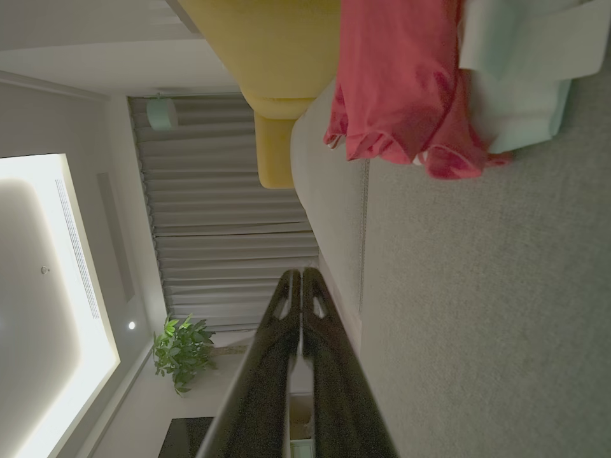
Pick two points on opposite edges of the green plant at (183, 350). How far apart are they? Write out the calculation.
True size ≈ 71.7 cm
Opposite edges: (156, 373), (206, 331)
Size in pixels = √((206 − 156)² + (373 − 331)²) = 65 px
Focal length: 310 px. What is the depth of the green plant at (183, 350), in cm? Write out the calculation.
Distance = focal length × true size ÷ size in pixels = 310 × 71.7 ÷ 65 = 342.0 cm
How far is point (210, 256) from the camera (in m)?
3.889
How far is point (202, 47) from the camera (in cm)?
165.5
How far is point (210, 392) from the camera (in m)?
3.234
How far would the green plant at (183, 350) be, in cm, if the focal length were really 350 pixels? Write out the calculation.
Distance = focal length × true size ÷ size in pixels = 350 × 71.7 ÷ 65 = 386.1 cm
